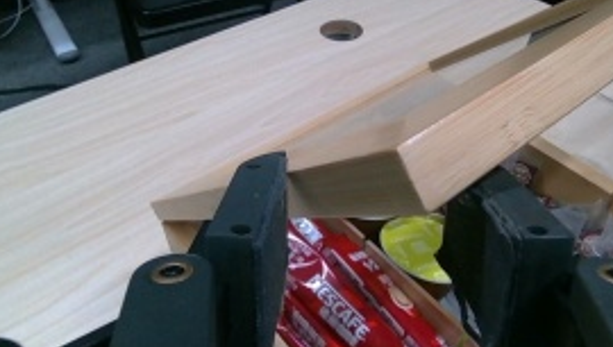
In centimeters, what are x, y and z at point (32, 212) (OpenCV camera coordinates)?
(-20.7, 2.9, 38.1)

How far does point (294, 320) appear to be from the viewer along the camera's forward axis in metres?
0.24

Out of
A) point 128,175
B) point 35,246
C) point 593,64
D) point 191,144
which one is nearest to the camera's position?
point 593,64

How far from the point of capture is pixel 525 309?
71mm

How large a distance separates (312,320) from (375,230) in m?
0.07

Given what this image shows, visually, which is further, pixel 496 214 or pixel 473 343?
pixel 473 343

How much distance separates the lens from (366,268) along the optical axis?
25.0 cm

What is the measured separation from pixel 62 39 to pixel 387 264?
1814 mm

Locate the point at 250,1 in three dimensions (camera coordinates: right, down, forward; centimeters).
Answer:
(-12.9, -40.5, 115.9)

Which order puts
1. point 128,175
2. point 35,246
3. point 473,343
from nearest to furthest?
point 473,343
point 35,246
point 128,175

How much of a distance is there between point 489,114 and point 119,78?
0.48 metres

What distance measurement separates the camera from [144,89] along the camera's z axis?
0.49 m

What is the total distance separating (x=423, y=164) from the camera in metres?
0.08

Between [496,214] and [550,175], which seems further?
[550,175]

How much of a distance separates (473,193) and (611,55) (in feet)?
0.15

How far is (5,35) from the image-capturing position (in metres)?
1.82

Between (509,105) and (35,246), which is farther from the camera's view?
(35,246)

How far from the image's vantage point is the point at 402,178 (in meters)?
0.08

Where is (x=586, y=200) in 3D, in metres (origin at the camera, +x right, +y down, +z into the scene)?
(0.175, 0.017, 0.299)

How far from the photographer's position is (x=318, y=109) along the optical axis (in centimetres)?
46.3

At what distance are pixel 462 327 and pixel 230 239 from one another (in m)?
0.18

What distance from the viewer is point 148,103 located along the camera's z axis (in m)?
0.48

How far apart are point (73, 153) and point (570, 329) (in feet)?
1.42
